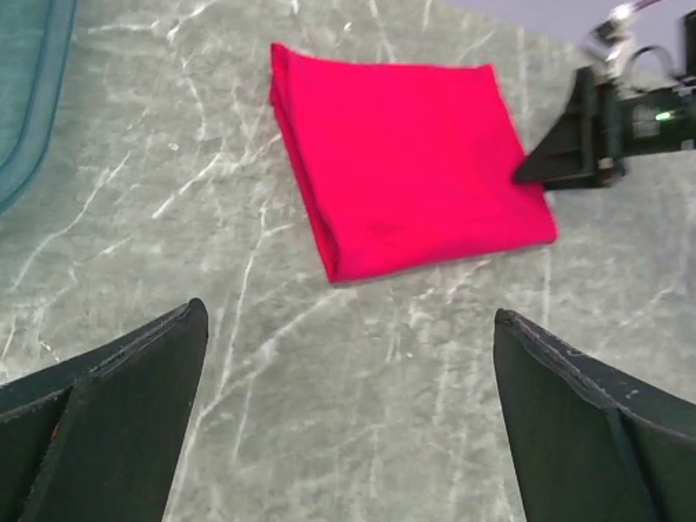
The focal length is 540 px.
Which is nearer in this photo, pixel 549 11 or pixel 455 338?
pixel 455 338

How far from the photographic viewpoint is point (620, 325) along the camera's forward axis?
575 mm

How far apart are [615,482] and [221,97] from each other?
1.515 ft

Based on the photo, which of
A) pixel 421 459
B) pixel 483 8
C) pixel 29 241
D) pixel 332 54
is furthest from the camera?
pixel 483 8

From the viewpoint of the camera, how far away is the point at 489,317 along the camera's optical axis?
1.649ft

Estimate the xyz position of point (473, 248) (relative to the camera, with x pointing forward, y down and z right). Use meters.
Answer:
(0.510, -0.012, 0.120)

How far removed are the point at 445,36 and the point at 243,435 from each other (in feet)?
1.68

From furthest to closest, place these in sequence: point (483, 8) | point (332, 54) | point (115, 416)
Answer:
1. point (483, 8)
2. point (332, 54)
3. point (115, 416)

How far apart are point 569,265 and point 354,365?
29.1 centimetres

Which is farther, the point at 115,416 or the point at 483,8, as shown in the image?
the point at 483,8

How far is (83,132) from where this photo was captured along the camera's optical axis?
0.41m

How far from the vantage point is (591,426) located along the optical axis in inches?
3.22

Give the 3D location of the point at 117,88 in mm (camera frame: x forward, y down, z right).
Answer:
(437, -139, -185)

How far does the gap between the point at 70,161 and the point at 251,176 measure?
0.440 feet

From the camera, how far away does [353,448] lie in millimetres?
401

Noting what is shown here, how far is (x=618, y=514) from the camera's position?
73mm

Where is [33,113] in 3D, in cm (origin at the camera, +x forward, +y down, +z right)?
(31.9, -8.6, -18.3)

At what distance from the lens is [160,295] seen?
1.272 feet

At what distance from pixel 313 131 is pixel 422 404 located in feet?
0.84

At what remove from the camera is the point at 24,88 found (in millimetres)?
405

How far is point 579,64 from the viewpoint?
0.75 metres

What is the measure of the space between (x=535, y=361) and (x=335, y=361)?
0.32 metres
